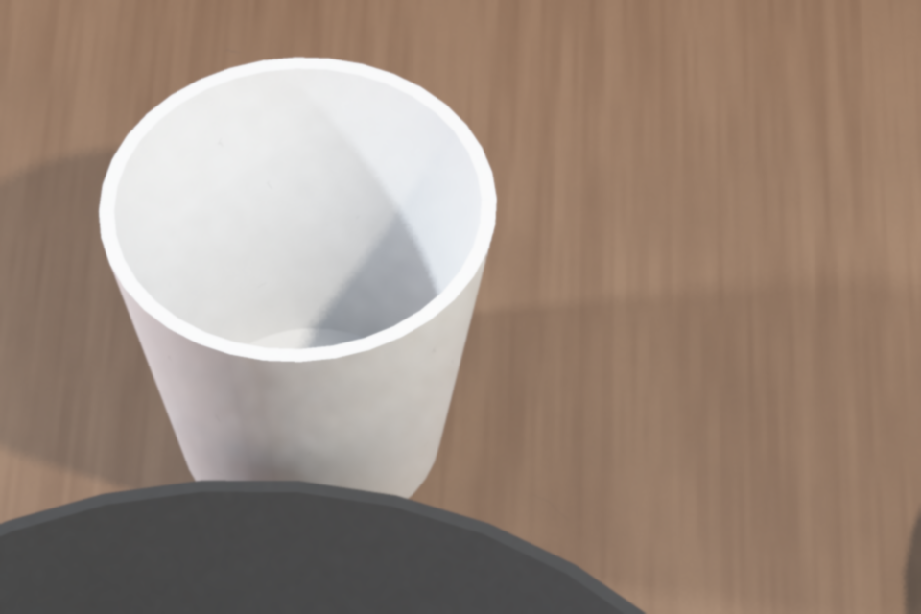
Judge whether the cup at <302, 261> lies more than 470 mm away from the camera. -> yes
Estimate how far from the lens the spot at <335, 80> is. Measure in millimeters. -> 876
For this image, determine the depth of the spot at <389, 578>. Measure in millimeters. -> 849
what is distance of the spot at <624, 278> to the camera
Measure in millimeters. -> 939
